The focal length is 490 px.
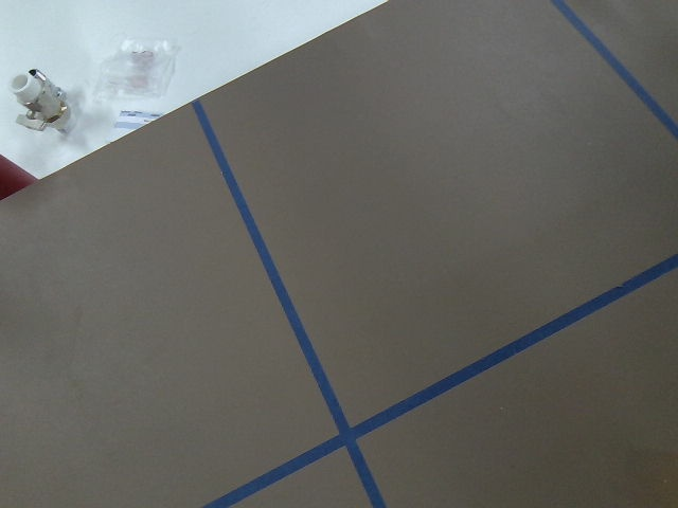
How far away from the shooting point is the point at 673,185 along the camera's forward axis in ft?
1.480

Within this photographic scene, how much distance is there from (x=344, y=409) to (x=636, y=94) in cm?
41.6

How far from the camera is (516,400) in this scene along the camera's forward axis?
41.3 cm

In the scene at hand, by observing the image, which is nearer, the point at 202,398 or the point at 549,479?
the point at 549,479

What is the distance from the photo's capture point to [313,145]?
0.521m

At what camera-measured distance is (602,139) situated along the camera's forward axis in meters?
0.476

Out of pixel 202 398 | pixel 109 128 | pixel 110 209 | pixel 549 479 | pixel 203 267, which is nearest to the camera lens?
pixel 549 479

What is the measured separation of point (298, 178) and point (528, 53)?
0.276 meters

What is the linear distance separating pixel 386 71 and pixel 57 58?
50.8 centimetres

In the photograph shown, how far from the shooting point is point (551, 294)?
1.432 feet

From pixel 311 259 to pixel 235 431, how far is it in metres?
0.171

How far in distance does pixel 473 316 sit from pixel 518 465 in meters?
0.125

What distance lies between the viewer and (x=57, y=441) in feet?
1.503

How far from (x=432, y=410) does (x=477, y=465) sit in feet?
0.179

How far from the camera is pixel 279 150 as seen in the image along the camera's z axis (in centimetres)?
52.5

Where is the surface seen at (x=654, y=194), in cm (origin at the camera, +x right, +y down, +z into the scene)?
(29.0, -5.7, 45.1)

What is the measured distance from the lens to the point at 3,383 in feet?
1.590

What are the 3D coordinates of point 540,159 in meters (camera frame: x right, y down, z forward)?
(0.196, -0.094, 0.478)

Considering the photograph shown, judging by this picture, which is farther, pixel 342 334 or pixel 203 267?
pixel 203 267

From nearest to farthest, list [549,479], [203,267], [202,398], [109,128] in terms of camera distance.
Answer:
[549,479] → [202,398] → [203,267] → [109,128]

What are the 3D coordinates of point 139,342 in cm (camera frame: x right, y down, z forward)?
(-19.4, 8.4, 47.8)

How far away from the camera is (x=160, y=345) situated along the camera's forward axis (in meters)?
0.474

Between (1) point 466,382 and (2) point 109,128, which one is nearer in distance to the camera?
(1) point 466,382
